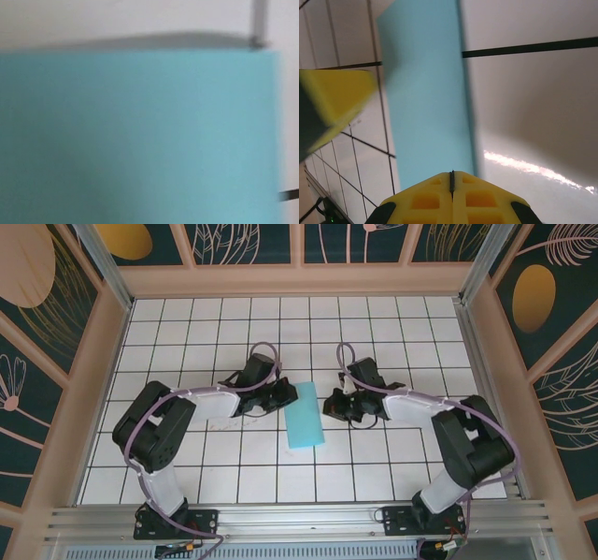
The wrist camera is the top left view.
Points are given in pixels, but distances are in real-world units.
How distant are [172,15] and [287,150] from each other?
0.069 m

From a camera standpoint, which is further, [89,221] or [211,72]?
[211,72]

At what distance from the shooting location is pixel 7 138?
3.73 inches

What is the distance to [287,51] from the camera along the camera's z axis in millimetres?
149

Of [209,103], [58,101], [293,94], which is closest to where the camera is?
[58,101]

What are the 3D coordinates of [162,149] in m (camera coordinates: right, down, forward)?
(0.004, 0.011, 0.118)

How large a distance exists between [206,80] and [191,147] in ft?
0.069

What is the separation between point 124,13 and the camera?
11.1 cm

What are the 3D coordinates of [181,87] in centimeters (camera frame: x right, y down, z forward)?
(1.0, -0.7, 12.2)

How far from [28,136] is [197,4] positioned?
6.2cm

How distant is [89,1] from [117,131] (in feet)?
0.106

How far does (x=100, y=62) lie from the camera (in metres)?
0.107

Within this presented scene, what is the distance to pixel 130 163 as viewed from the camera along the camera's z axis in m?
0.113

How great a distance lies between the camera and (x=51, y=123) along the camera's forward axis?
10.0 cm

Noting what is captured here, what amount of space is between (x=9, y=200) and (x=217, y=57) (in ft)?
0.237

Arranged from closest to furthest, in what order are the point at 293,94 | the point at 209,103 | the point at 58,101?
the point at 58,101
the point at 209,103
the point at 293,94

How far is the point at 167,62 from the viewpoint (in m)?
0.119

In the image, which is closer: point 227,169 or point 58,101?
point 58,101

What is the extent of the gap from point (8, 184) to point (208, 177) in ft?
0.197

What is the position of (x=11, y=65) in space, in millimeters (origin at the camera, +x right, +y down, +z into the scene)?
(-29, -10, 95)

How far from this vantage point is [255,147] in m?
0.141

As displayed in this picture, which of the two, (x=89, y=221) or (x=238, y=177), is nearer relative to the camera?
(x=89, y=221)

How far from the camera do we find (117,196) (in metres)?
0.110
